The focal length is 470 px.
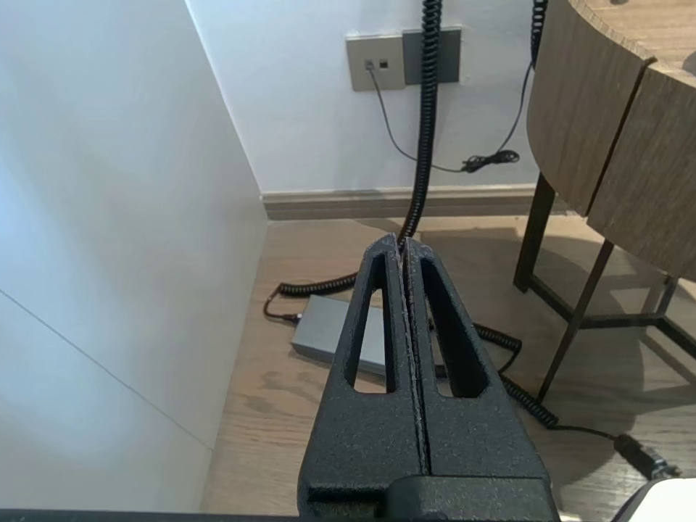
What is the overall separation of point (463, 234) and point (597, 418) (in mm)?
463

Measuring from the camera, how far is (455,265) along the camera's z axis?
3.271ft

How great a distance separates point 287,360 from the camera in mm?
906

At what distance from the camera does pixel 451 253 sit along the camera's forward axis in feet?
3.345

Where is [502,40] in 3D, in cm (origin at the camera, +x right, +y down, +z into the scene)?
(24.3, -34.4, 72.8)

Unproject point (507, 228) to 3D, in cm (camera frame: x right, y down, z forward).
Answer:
(35.8, -7.4, 104.3)

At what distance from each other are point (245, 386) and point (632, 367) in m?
0.692

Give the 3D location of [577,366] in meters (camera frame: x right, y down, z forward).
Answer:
(0.403, 0.185, 0.806)

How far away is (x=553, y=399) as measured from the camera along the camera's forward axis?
0.779m

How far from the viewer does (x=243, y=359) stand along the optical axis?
926mm

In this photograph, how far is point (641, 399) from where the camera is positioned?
2.466ft

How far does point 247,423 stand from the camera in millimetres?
847

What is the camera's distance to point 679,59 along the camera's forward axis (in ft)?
0.987

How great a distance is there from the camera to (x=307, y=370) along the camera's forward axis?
88.4 centimetres
